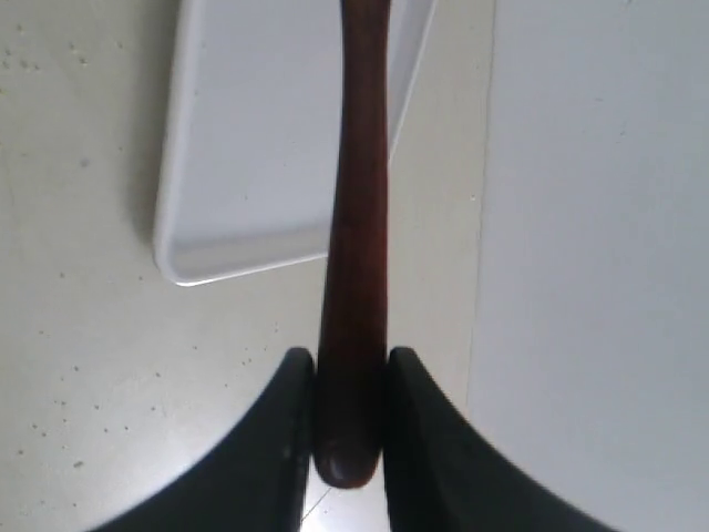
What distance is the surface at (x=569, y=429) from the camera at in metres?
0.732 meters
Depth of the surface at (x=612, y=311) from the viewer in metres?
0.557 meters
Which has the larger distance to the camera, the surface at (x=557, y=130) or the surface at (x=54, y=361)?
The surface at (x=557, y=130)
Distance of the surface at (x=38, y=68) from the lens in metres?
0.227 meters
Does the camera see the surface at (x=141, y=147) at a greater distance than the surface at (x=400, y=163)? (yes/no)
No
